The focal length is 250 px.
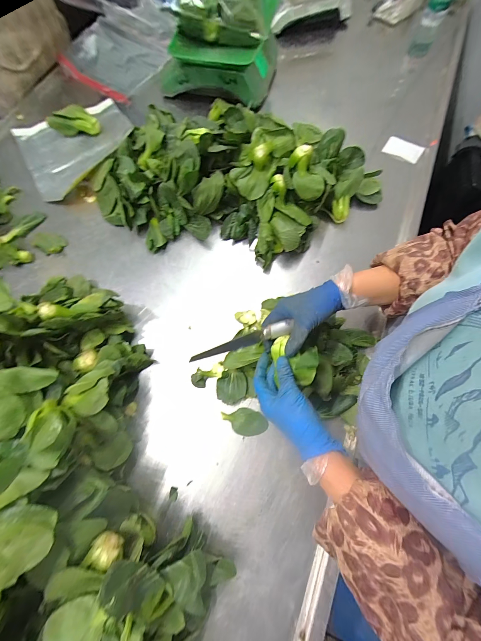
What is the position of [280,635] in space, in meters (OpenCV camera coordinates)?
(0.054, 0.427, 0.343)

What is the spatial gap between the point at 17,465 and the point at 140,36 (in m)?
1.10

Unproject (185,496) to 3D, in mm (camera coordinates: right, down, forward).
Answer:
(-87, 278, 400)

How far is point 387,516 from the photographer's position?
24.0cm

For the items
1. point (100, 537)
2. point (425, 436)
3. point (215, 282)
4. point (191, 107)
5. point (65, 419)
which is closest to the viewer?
point (425, 436)

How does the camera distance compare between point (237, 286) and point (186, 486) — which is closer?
point (186, 486)

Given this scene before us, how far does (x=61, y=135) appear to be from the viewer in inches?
25.05

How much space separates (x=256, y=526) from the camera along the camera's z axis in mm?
384

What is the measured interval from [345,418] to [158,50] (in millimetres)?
1081

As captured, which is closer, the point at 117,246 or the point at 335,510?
the point at 335,510

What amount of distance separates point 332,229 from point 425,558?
52.6cm

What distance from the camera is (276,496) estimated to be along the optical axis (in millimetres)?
396

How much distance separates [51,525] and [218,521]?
229 millimetres

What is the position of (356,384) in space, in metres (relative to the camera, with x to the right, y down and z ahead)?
(0.201, 0.112, 0.440)

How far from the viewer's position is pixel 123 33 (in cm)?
76.7

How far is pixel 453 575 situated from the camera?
0.21m

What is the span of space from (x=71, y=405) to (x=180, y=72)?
30.89 inches

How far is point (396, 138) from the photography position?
24.53 inches

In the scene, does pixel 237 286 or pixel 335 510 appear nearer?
pixel 335 510

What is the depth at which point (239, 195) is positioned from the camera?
1.740ft

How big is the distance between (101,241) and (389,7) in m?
1.09

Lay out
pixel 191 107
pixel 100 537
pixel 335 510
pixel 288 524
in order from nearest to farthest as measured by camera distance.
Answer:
1. pixel 335 510
2. pixel 100 537
3. pixel 288 524
4. pixel 191 107

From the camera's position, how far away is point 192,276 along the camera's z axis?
52.2 cm
